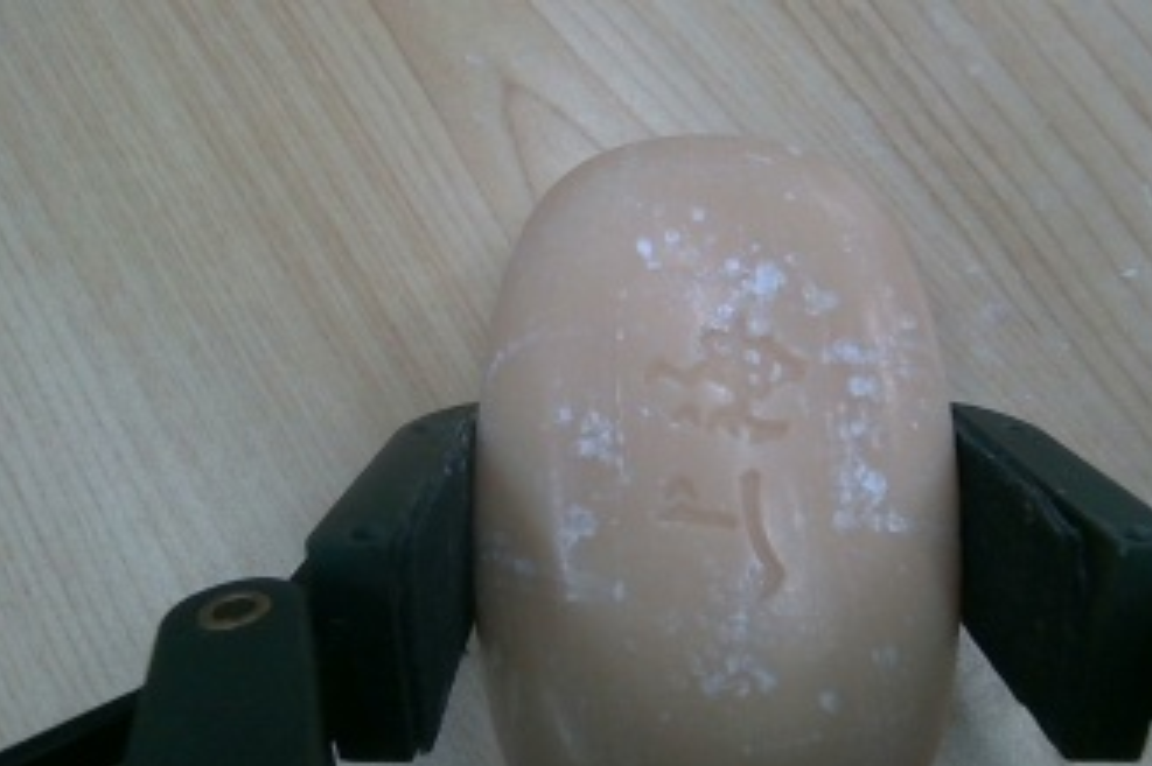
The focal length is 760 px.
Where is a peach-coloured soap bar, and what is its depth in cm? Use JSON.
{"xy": [716, 508], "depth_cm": 7.0}
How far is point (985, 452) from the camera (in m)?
0.079
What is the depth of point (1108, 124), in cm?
12.1
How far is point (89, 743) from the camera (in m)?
0.061
